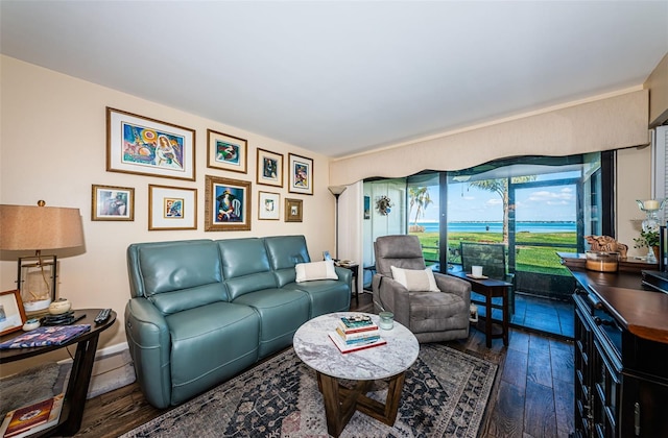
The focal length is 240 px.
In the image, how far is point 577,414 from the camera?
4.25 feet

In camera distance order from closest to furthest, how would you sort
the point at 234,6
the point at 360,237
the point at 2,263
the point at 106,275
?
the point at 234,6 < the point at 2,263 < the point at 106,275 < the point at 360,237

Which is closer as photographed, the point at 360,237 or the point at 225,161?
the point at 225,161

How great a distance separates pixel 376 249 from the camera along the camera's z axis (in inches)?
125

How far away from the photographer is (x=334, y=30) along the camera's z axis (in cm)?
148

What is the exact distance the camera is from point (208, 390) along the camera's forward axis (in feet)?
5.85

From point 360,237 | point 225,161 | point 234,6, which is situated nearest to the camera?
point 234,6

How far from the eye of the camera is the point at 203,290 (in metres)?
2.30

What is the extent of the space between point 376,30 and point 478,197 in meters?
2.42

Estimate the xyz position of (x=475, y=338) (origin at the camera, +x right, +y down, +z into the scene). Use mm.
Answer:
(1498, 1266, 2564)

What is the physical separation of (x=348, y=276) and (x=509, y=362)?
1.78 meters

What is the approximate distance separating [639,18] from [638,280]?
4.86 feet

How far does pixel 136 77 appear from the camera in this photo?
2.00 m

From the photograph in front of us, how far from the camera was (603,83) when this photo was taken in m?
2.02

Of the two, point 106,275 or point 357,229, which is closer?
point 106,275

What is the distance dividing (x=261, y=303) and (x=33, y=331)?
4.46ft

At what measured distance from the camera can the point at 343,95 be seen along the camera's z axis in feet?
7.39

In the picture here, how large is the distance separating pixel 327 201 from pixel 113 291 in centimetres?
305

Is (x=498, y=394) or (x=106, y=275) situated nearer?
(x=498, y=394)

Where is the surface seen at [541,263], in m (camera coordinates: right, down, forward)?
(2.36, 0.50, 2.75)

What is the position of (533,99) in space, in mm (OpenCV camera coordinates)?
(1878, -1123, 2275)

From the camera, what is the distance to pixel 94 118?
2.11 meters

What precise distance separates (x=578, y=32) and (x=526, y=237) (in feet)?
6.65
